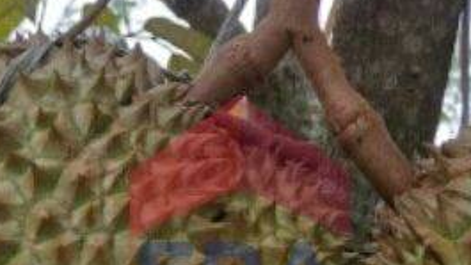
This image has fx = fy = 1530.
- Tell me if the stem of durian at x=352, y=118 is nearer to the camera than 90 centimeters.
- yes
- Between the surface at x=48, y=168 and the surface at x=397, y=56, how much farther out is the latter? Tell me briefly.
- Around 12.8 centimeters deeper.
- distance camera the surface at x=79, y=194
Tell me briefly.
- 65.7 centimeters or so.
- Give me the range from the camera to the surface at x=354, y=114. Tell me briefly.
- Close to 68.7 centimeters.
